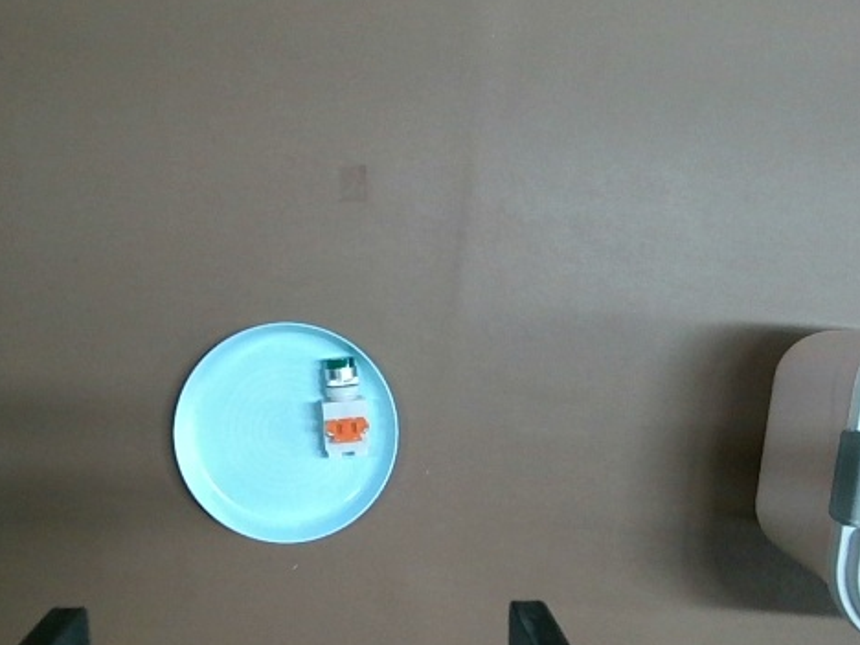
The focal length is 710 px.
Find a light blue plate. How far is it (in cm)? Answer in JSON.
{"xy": [250, 452], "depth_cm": 59.8}
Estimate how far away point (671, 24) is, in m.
0.588
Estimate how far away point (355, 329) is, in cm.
59.7
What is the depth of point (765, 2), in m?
0.590
